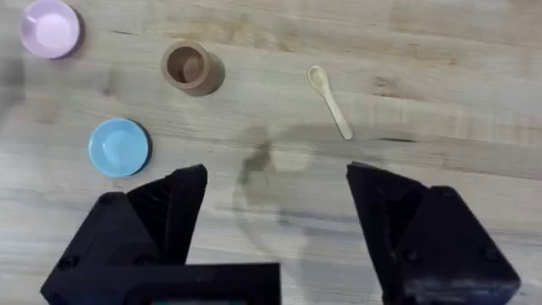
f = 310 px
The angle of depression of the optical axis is 89°.
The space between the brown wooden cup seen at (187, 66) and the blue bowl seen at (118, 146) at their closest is 3.1 inches.
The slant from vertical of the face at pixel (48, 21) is 88°.
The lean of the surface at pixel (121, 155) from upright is 88°.
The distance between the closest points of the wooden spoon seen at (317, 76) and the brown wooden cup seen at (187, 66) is 4.4 inches.
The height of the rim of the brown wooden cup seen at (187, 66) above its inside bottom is 2.0 inches.
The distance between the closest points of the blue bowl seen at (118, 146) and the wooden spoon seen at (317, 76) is 9.0 inches.
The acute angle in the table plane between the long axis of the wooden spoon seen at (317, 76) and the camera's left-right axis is 64°.
